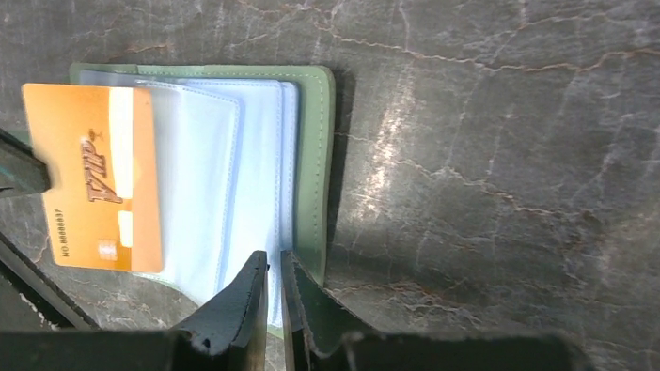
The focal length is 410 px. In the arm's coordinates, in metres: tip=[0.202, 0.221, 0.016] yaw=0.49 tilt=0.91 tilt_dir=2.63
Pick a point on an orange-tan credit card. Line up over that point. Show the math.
Orange-tan credit card: pixel (90, 121)
Spot straight below the gripper: (290, 252)
Gap right in the picture ≈ -0.080 m
Gap up in the picture ≈ 0.050 m
Picture right, in the arm's axes = (cos(yaw), sin(yaw)) = (cos(0.49), sin(0.49)) = (0.882, 0.471)
Picture up, in the arm's axes = (-sin(yaw), cos(yaw)) = (-0.471, 0.882)
Move = gap right × picture right + gap up × picture up = -0.080 × (0.882, 0.471) + 0.050 × (-0.471, 0.882) = (-0.094, 0.006) m
Goal = tip + move = (0.202, 0.221) + (-0.094, 0.006) = (0.108, 0.227) m
Length of the move = √((-0.094)² + 0.006²) = 0.094 m
Lined up before the move (within 0.02 m)? 0.094 ≥ 0.02, so no
